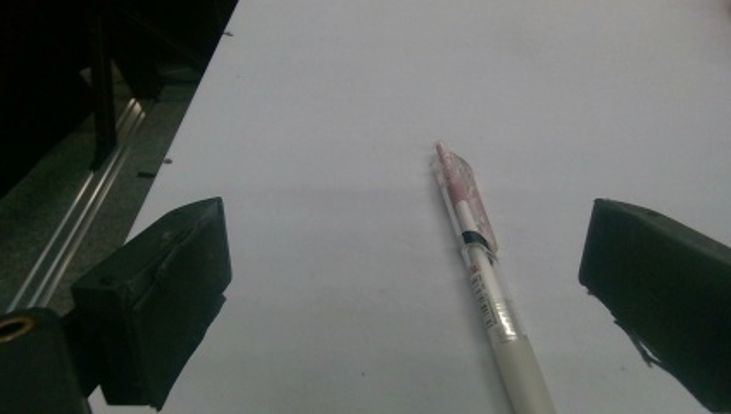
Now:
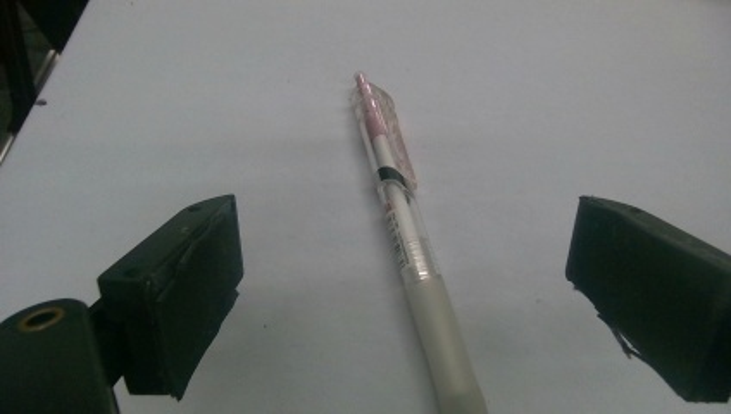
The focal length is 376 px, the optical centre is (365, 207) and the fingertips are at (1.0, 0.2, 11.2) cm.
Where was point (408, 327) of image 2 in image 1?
[496, 385]
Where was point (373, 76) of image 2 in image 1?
[451, 144]
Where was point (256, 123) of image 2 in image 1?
[346, 184]
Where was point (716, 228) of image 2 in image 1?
out of view
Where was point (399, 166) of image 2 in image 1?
[481, 229]
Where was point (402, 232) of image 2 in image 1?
[489, 293]
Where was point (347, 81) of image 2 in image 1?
[427, 148]
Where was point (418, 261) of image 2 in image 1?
[505, 322]
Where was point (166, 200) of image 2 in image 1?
[271, 252]
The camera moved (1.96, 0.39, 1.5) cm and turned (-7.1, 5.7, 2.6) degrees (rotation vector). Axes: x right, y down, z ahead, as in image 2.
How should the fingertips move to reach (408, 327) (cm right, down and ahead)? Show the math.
In image 1: (496, 385)
Lens distortion: small
Without the rotation = (496, 385) rotated by (7.1, -5.7, -2.6) degrees = (457, 322)
Disparity in x = 457 - 408 = 49 px
Pixels from centre = 457 - 365 = 92 px
Depth = (focal length * move right - pixels from centre * move ahead) / disparity = (376 * 1.96 - 92 * 1.5) / 49 = (736.96 - 138) / 49 = 598.96 / 49 = 12.2 cm
Right of the camera = (x - centre x) * depth / focal length = (408 - 365) * 12.2 / 376 = 1.4 cm
Down from the camera = (y - centre y) * depth / focal length = (327 - 207) * 12.2 / 376 = 3.9 cm
From the fingertips = (right, down, depth) - fingertips = (1.4, 3.9, 12.2) - (1.0, 0.2, 11.2) = (0.4, 3.7, 1.0) cm
Between the fingers? no
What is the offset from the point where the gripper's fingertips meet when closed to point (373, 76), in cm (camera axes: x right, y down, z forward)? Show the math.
In image 1: (451, 144)
Lens distortion: small
Without the rotation = (451, 144) rotated by (7.1, -5.7, -2.6) degrees = (410, 93)
Disparity in x = 410 - 373 = 37 px
Pixels from centre = 410 - 365 = 45 px
Depth = (focal length * move right - pixels from centre * move ahead) / disparity = (376 * 1.96 - 45 * 1.5) / 37 = (736.96 - 67.5) / 37 = 669.46 / 37 = 18.1 cm
Right of the camera = (x - centre x) * depth / focal length = (373 - 365) * 18.1 / 376 = 0.4 cm
Down from the camera = (y - centre y) * depth / focal length = (76 - 207) * 18.1 / 376 = -6.3 cm
From the fingertips = (right, down, depth) - fingertips = (0.4, -6.3, 18.1) - (1.0, 0.2, 11.2) = (-0.6, -6.5, 6.9) cm
Between the fingers? no
